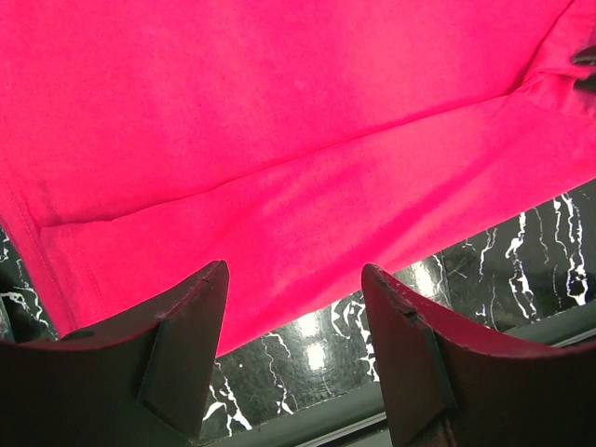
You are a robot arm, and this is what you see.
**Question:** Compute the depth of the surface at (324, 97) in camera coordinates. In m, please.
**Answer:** 0.279 m

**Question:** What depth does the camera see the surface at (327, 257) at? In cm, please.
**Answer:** 28.3 cm

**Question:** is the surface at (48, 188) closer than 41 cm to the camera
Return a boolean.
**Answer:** true

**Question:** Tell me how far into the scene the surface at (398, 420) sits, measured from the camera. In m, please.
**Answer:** 0.101 m

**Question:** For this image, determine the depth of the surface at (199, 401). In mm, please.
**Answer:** 114 mm

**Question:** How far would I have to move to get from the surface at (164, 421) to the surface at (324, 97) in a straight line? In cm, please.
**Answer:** 24.8 cm

